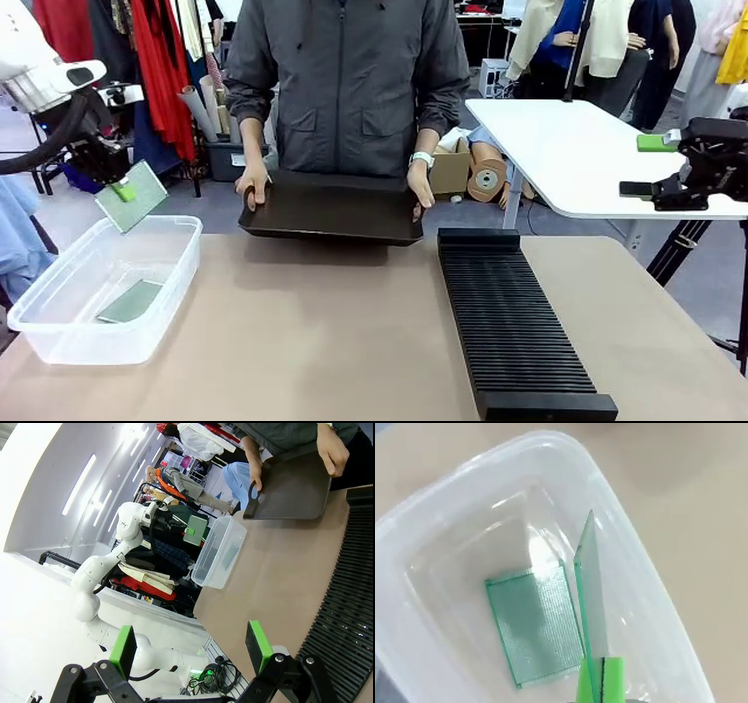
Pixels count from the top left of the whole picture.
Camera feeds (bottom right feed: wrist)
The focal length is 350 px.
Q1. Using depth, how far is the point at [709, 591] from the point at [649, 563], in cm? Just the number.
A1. 17.5

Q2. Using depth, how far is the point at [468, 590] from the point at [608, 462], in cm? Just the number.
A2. 19.5

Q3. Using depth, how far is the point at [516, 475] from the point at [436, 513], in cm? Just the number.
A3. 8.7

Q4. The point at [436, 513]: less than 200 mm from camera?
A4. No

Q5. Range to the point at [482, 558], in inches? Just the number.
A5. 13.5

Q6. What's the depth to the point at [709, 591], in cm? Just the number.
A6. 40.0

